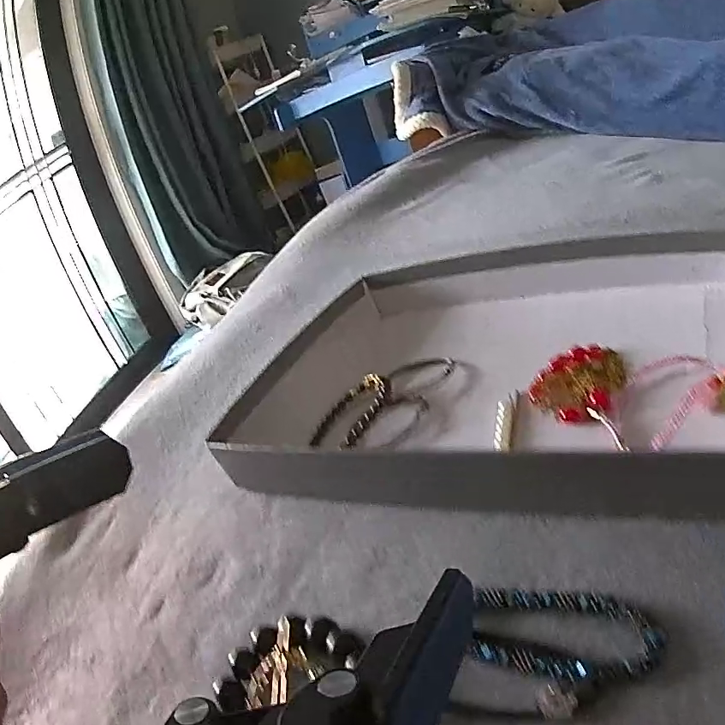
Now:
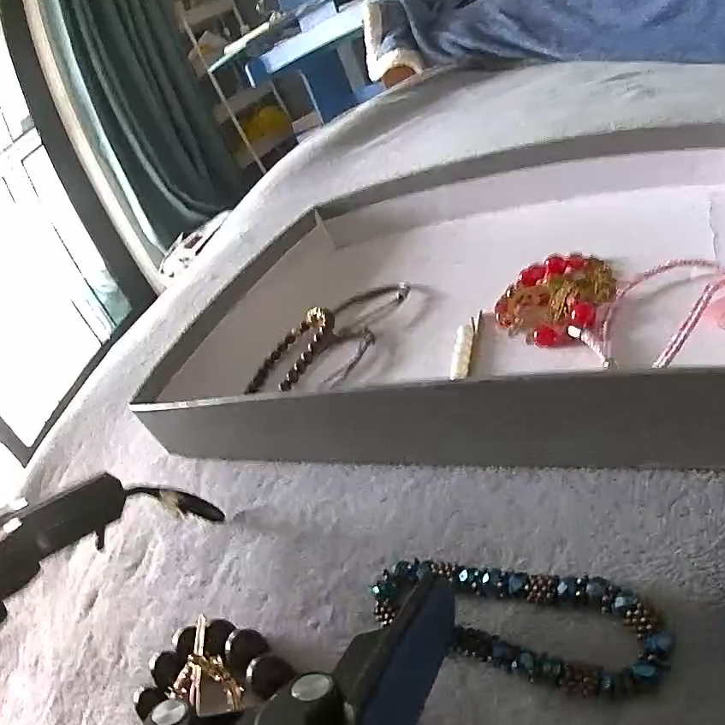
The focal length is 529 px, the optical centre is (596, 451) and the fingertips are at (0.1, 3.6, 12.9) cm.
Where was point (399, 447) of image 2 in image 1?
[455, 497]
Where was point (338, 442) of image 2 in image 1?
[403, 491]
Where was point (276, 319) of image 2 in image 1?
[332, 378]
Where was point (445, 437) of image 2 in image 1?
[493, 492]
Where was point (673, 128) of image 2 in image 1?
[676, 234]
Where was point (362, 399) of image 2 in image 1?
[425, 459]
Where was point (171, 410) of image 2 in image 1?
[249, 452]
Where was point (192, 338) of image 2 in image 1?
[258, 389]
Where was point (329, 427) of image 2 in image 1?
[395, 479]
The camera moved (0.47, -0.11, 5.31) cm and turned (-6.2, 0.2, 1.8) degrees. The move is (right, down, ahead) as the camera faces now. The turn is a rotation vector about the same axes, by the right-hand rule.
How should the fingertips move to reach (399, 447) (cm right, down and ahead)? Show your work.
Match in image 1: (455, 497)
Lens distortion: too large to triangulate
Depth: about 15.3 cm
Right of the camera: about -6.0 cm
Down from the camera: about -0.1 cm
From the fingertips = (right, down, depth) - fingertips = (-6.0, -0.1, 15.3) - (0.1, 3.6, 12.9) = (-6.1, -3.7, 2.4) cm
Between the fingers? no
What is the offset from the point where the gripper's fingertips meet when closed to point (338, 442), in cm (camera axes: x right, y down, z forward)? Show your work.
Match in image 1: (403, 491)
Lens distortion: too large to triangulate
Depth: about 15.7 cm
Right of the camera: about -8.4 cm
Down from the camera: about -0.3 cm
From the fingertips = (right, down, depth) - fingertips = (-8.4, -0.3, 15.7) - (0.1, 3.6, 12.9) = (-8.5, -3.9, 2.8) cm
Between the fingers? no
